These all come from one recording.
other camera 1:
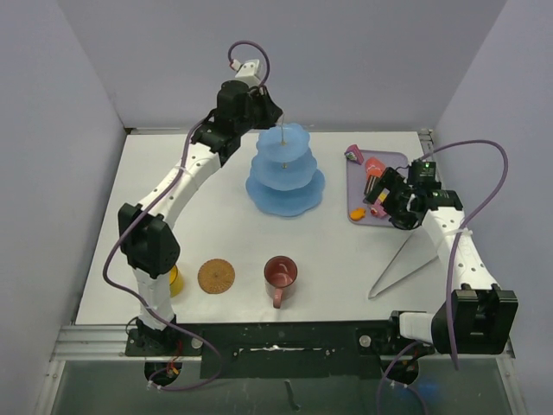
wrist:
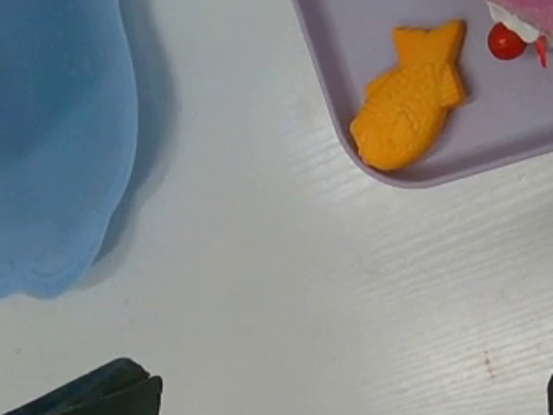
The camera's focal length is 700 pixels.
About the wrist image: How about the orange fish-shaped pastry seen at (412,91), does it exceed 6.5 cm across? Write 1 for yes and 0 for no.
0
